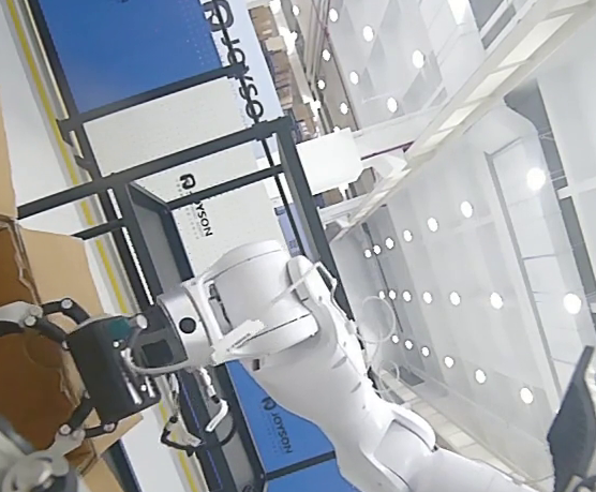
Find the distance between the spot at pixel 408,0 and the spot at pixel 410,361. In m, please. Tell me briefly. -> Around 4.04 m, point to point.
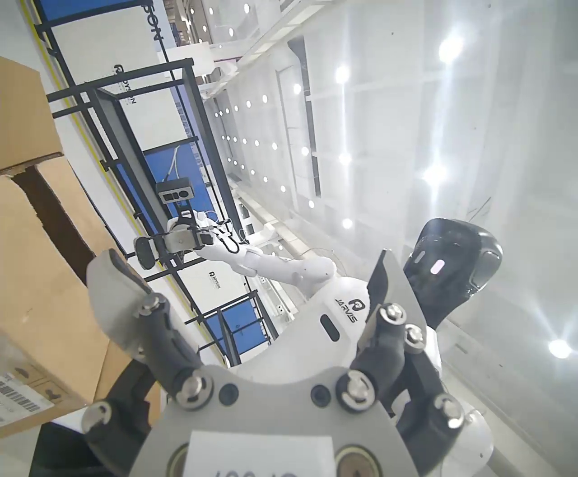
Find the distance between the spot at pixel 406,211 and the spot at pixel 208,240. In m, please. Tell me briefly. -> Around 4.41 m, point to point.
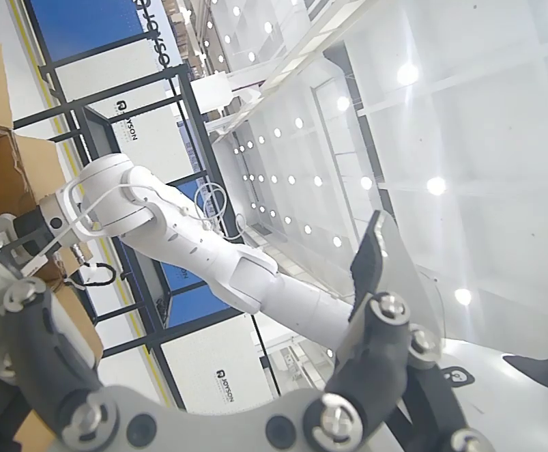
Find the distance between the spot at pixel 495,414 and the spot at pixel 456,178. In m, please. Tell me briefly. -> Around 4.67 m, point to point.
